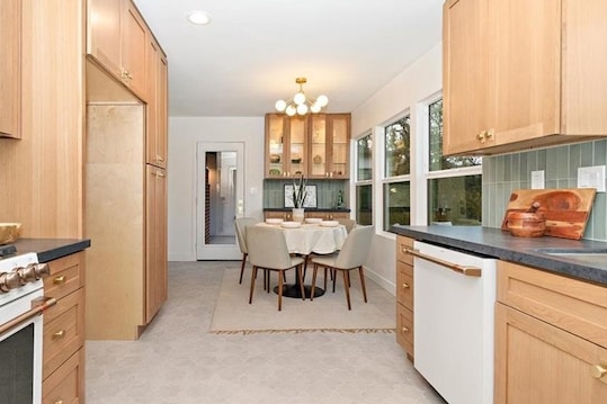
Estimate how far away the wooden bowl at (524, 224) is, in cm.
180.3
